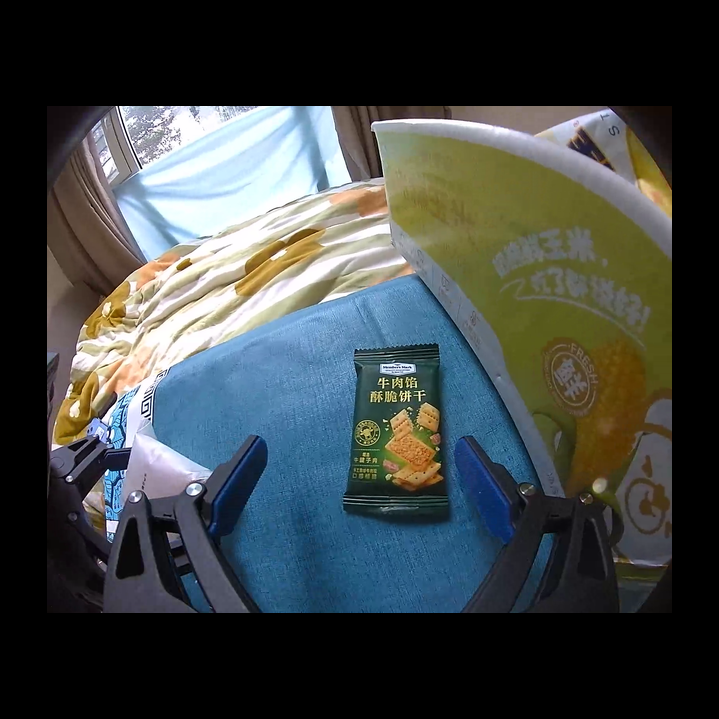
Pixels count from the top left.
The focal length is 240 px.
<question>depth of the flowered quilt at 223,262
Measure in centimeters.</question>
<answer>58.8</answer>
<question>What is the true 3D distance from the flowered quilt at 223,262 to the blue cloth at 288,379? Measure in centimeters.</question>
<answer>66.4</answer>
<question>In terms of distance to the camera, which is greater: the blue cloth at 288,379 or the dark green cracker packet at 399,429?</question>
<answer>blue cloth</answer>
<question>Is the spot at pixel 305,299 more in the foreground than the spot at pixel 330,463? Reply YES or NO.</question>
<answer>NO</answer>
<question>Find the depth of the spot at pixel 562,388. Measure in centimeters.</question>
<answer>6.5</answer>
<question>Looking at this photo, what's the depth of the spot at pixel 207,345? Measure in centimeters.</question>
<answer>45.3</answer>
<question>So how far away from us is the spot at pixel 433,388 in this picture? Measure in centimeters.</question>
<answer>12.9</answer>
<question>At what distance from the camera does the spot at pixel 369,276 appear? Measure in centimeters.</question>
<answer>43.8</answer>
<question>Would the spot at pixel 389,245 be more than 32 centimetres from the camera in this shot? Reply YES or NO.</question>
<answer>YES</answer>
